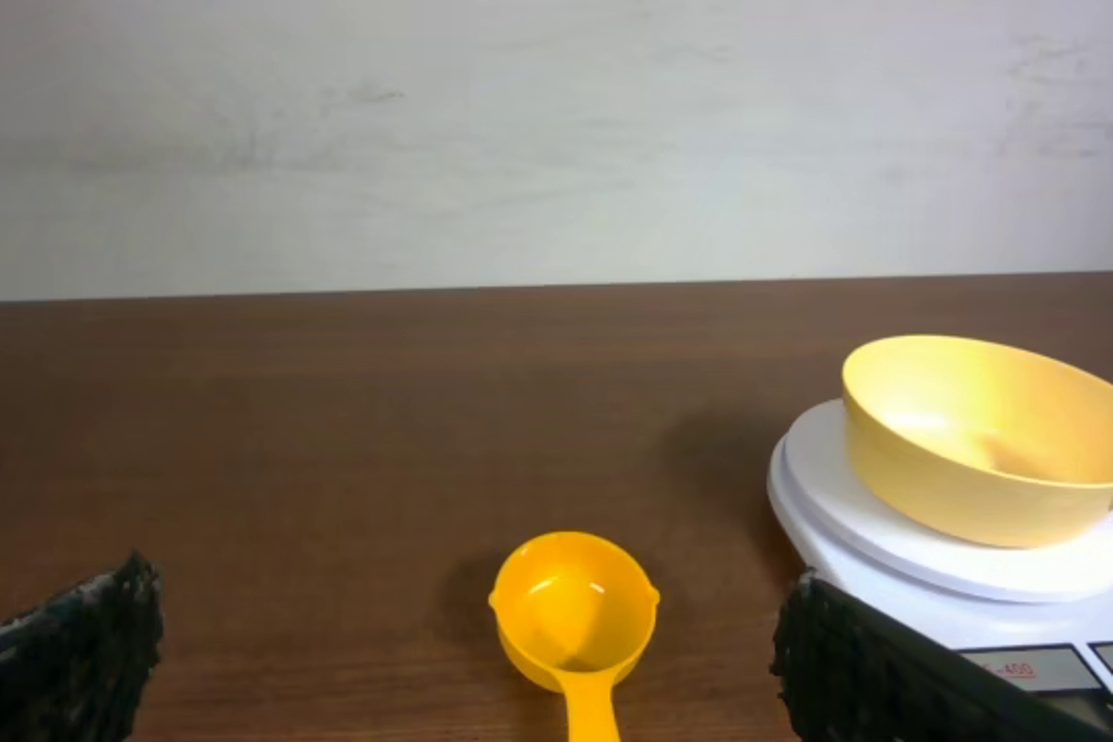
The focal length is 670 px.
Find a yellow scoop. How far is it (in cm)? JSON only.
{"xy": [576, 596], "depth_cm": 29.0}
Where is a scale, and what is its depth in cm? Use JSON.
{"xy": [1029, 609], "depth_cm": 27.0}
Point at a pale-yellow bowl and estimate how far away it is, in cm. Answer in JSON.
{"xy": [988, 431], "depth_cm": 33.8}
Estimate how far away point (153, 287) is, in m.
0.608
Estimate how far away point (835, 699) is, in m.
0.084
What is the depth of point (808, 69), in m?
0.540
